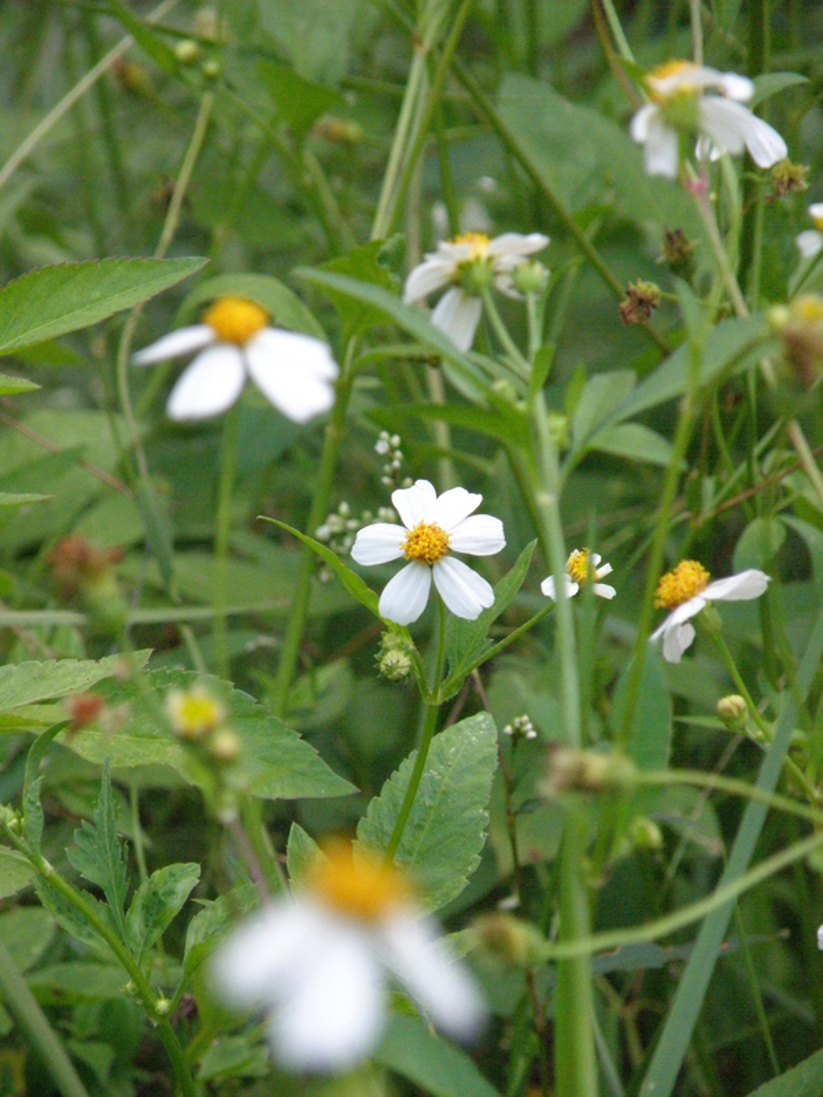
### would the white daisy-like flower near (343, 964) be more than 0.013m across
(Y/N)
Y

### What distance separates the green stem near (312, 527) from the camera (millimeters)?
333mm

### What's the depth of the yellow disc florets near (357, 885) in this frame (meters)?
0.181m

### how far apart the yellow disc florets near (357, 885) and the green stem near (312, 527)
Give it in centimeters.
15.9cm

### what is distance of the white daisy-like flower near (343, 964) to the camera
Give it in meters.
0.176m

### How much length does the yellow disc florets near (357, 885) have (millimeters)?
11mm

